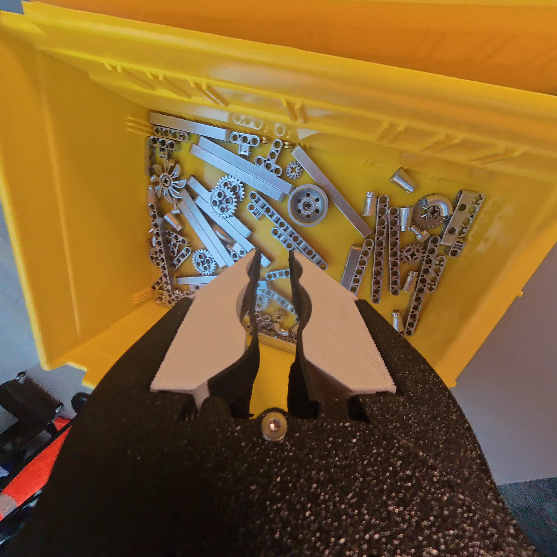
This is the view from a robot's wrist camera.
Question: Tell me the distance from the viewpoint to the big yellow bin at column 75, row 211. [mm] Roughly is fine. Say it as you would aloud.
Answer: One hundred sixty-one millimetres

Question: The round wheel hub at column 307, row 205 and the point at column 327, row 131: which one is nearer to the camera?
Answer: The point at column 327, row 131

Question: I need the actual distance from the round wheel hub at column 307, row 205 to the big yellow bin at column 75, row 211, not the on-screen one. [mm] Roughly is fine. Say it as you would aloud.
Answer: One hundred sixty-four millimetres

Question: Not the pixel distance, the real one: how far is the point at column 247, row 52 from the point at column 71, row 168 in mm? Roughly is fine. Say it as you would aloud.
Answer: One hundred forty-one millimetres

Question: I'd like to know the distance between the point at column 444, row 86 and the point at column 403, row 76. [mm] Roughly is fine. Say it as you would aloud.
Answer: Thirteen millimetres

Question: How far does the camera sit from the point at column 247, row 52 in mm? Roughly is fine. Say it as you would aloud.
Answer: Eighty-two millimetres

Question: Could you check which is nearer to the camera, the point at column 71, row 168 or the point at column 444, row 86?
Answer: The point at column 444, row 86

Question: Can you tell how far the point at column 442, row 320 is from the camera in mm? Roughly is fine. Say it as you would aloud.
Answer: One hundred seventy-two millimetres

